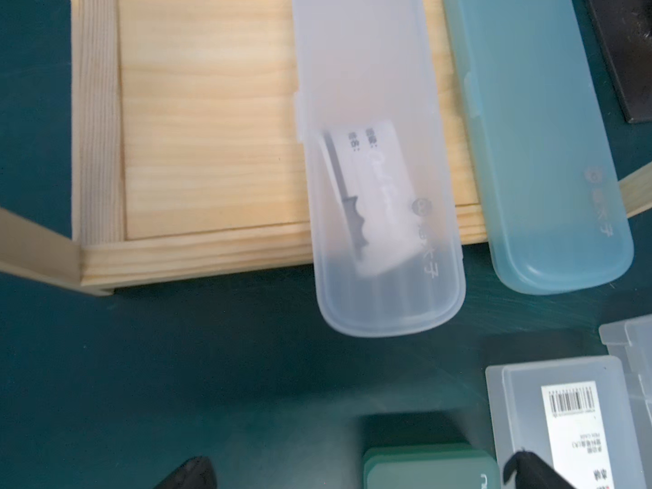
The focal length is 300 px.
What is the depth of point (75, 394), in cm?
15.5
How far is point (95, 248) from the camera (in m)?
0.15
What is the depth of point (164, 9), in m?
0.17
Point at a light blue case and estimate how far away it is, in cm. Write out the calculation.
Location: (552, 205)
Edges: (471, 148), (602, 122)
Size in the image = sqrt((602 - 471)^2 + (148 - 122)^2) = 134 px
Physical size ≈ 7.6 cm
Depth = focal length * physical size / size in the image = 300 * 7.6 / 134 = 17.0 cm
